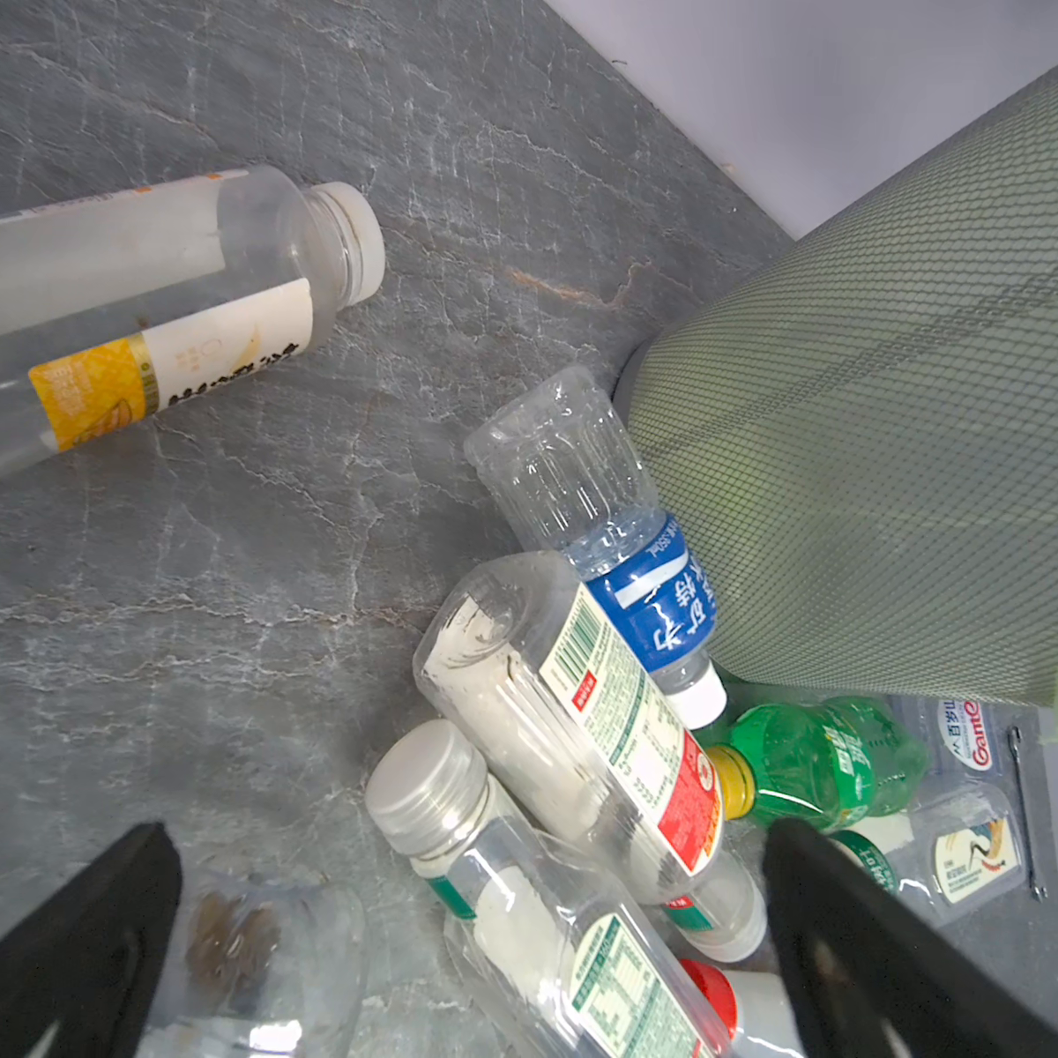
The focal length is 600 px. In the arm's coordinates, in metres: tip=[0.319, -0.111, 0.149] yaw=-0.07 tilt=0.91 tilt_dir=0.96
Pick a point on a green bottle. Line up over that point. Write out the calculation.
Green bottle: pixel (826, 762)
Spot straight below the gripper: (237, 772)
Gap right in the image ≈ 0.266 m
Gap up in the image ≈ -0.006 m
Image right, in the arm's axes = (cos(yaw), sin(yaw)) = (cos(-0.07), sin(-0.07)) = (0.998, -0.070)
Image up, in the arm's axes = (-sin(yaw), cos(yaw)) = (0.070, 0.998)
Move = gap right × image right + gap up × image up = 0.266 × (0.998, -0.070) + (-0.006) × (0.070, 0.998) = (0.265, -0.025) m
New position = tip + move = (0.319, -0.111) + (0.265, -0.025) = (0.584, -0.136) m
Length of the move = √(0.265² + (-0.025)²) = 0.266 m
Already lined up (within 0.02 m)? 0.266 ≥ 0.02, so no
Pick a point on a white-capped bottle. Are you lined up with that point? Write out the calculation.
White-capped bottle: pixel (562, 960)
Spot straight below the gripper: (237, 772)
Gap right in the image ≈ 0.091 m
Gap up in the image ≈ -0.054 m
Image right, in the arm's axes = (cos(yaw), sin(yaw)) = (cos(-0.07), sin(-0.07)) = (0.998, -0.070)
Image up, in the arm's axes = (-sin(yaw), cos(yaw)) = (0.070, 0.998)
Move = gap right × image right + gap up × image up = 0.091 × (0.998, -0.070) + (-0.054) × (0.070, 0.998) = (0.087, -0.060) m
New position = tip + move = (0.319, -0.111) + (0.087, -0.060) = (0.406, -0.171) m
Length of the move = √(0.087² + (-0.060)²) = 0.106 m
Lined up (within 0.02 m)? 0.106 ≥ 0.02, so no
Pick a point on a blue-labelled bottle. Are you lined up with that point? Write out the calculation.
Blue-labelled bottle: pixel (555, 460)
Spot straight below the gripper: (237, 772)
Gap right in the image ≈ 0.097 m
Gap up in the image ≈ 0.108 m
Image right, in the arm's axes = (cos(yaw), sin(yaw)) = (cos(-0.07), sin(-0.07)) = (0.998, -0.070)
Image up, in the arm's axes = (-sin(yaw), cos(yaw)) = (0.070, 0.998)
Move = gap right × image right + gap up × image up = 0.097 × (0.998, -0.070) + 0.108 × (0.070, 0.998) = (0.104, 0.101) m
New position = tip + move = (0.319, -0.111) + (0.104, 0.101) = (0.423, -0.010) m
Length of the move = √(0.104² + 0.101²) = 0.145 m
Lined up (within 0.02 m)? 0.145 ≥ 0.02, so no
